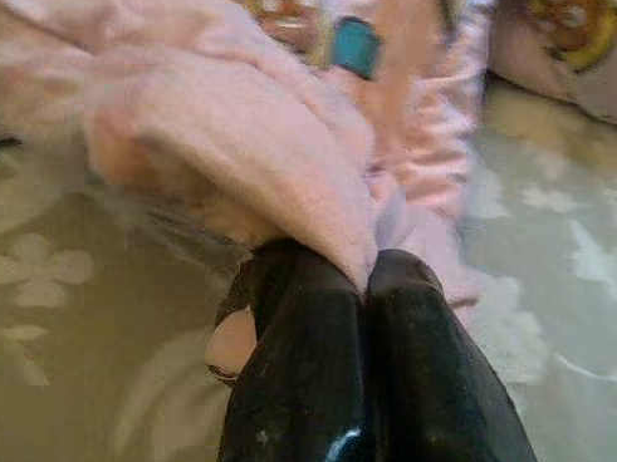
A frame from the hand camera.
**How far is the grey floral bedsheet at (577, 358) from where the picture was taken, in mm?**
284

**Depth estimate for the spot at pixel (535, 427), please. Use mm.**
266

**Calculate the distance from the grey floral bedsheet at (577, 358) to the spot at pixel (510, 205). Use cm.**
10.0

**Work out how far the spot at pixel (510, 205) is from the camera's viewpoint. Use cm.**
31.9

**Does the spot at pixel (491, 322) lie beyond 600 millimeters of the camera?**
No.

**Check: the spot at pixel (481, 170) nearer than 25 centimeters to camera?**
No.

